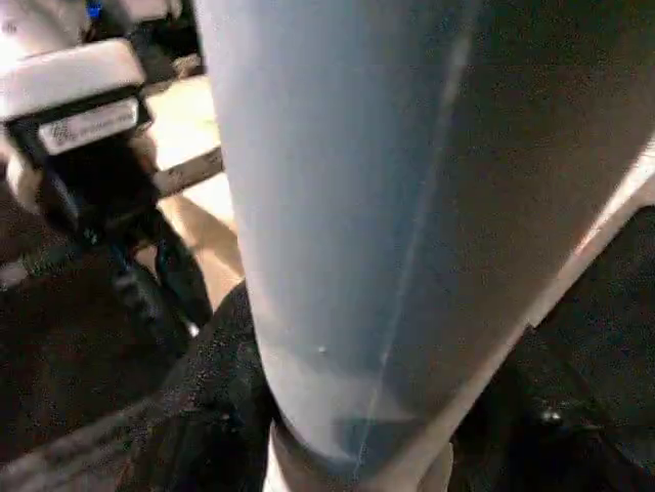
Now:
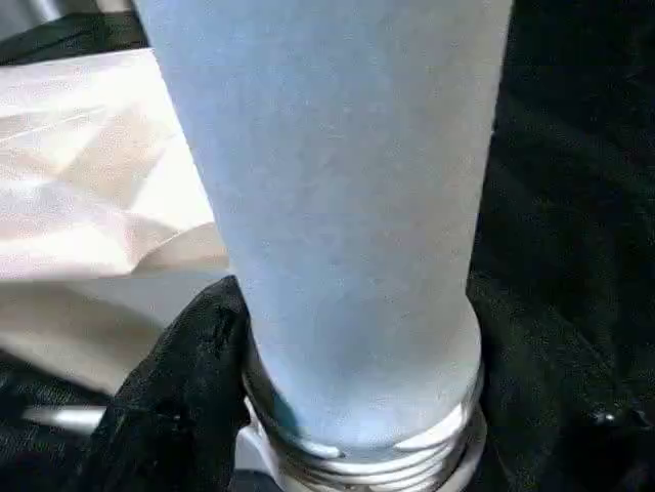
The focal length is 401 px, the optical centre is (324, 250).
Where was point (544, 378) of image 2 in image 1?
on the gripper
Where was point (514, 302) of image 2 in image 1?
on the gripper
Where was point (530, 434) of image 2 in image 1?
on the gripper
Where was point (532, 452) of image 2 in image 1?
on the gripper
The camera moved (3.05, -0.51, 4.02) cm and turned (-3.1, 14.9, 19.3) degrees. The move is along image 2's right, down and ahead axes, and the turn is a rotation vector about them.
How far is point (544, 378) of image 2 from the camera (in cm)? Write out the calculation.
Match in image 1: it moves with the camera, so can't triangulate
Depth ≈ 6.7 cm
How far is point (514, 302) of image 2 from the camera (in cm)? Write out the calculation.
Match in image 1: it moves with the camera, so can't triangulate
Depth ≈ 8.2 cm
